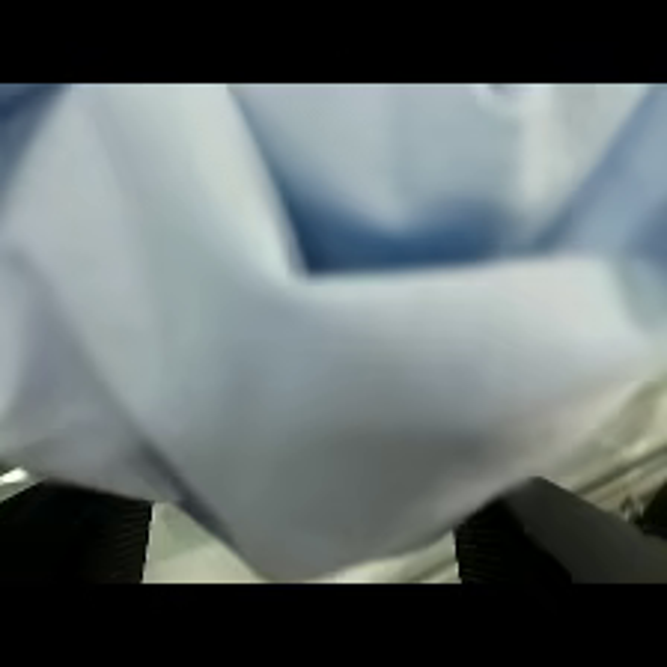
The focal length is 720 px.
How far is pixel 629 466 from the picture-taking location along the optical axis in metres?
0.501

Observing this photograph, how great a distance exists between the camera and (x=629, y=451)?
0.488 metres
